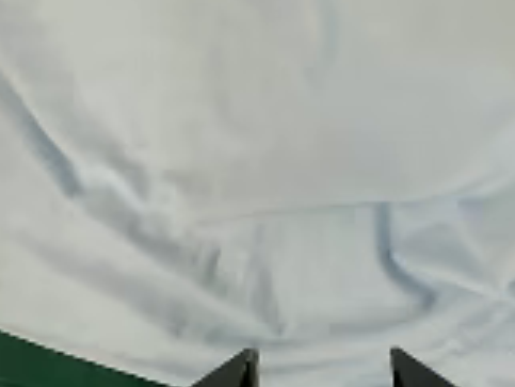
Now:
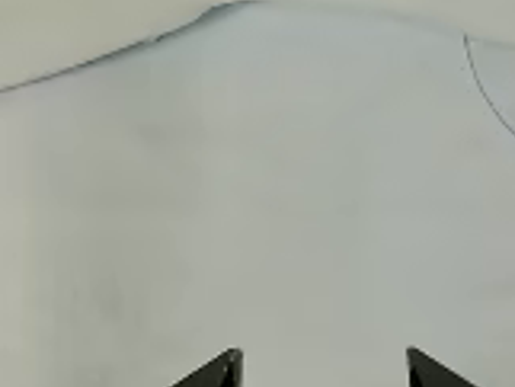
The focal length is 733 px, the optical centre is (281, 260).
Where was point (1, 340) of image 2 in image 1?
[191, 340]
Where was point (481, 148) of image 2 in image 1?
out of view
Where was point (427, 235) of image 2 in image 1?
out of view
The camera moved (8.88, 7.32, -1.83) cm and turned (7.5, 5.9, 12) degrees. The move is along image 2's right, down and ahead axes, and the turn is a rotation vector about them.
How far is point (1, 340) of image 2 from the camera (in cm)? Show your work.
Match in image 1: (191, 340)
Lens distortion: small
With the camera's turn undone = (191, 340) rotated by (-7.5, -5.9, -12) degrees = (140, 467)
Shift in x = 140 - 1 = 139 px
Pixels from centre = 140 - 281 = -141 px
Depth = (focal length × move right - pixels from centre × move ahead) / shift = (733 × 8.88 - (-141) × (-1.83)) / 139 = (6509.04 - 258.03) / 139 = 6251.01 / 139 = 45.0 cm
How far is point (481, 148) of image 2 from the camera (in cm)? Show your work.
Match in image 1: out of view, so can't triangulate
Depth by eye ≈ 32.2 cm
